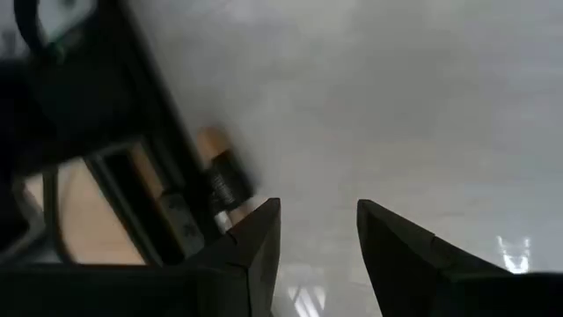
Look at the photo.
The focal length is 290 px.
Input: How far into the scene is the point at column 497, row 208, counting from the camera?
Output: 14.3 centimeters
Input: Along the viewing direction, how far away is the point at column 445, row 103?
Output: 13.0 centimeters
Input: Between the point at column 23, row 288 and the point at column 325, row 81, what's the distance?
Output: 13.1 centimeters
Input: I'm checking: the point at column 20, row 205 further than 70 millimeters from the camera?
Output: yes
